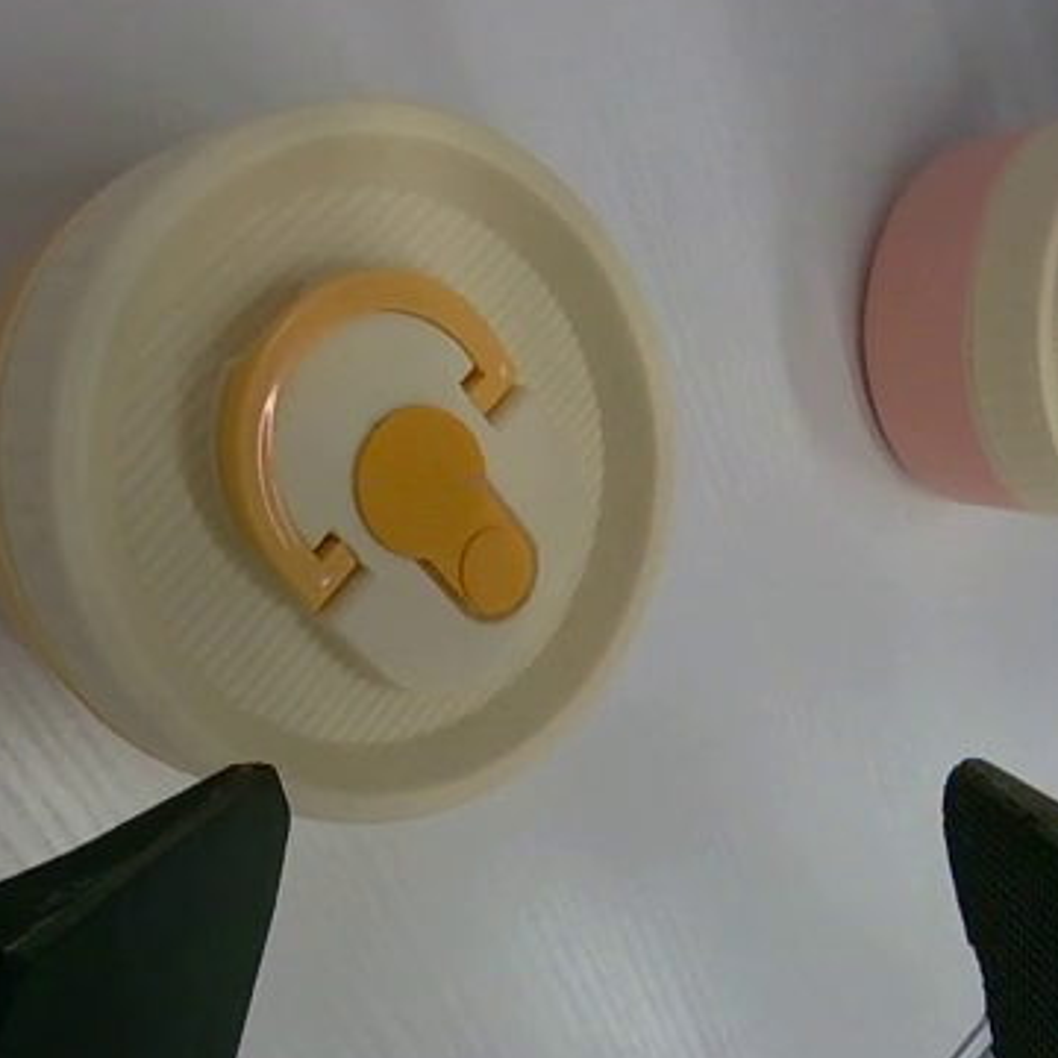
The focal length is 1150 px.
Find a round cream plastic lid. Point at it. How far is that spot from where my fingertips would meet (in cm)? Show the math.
Where the fingertips would meet: pixel (604, 793), depth ≈ 14.9 cm
Round cream plastic lid: pixel (330, 298), depth ≈ 16.9 cm
Forward = object depth - fingertip depth = 16.9 - 14.9 = 2.0 cm
Right of the fingertips ≈ -4.0 cm
Down from the fingertips ≈ -7.0 cm
Distance = sqrt(forward^2 + right^2 + down^2) = sqrt(2.0^2 + (-4.0)^2 + (-7.0)^2) = 8.3 cm
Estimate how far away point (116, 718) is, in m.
0.172
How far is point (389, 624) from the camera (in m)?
0.187
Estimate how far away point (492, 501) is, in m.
0.195
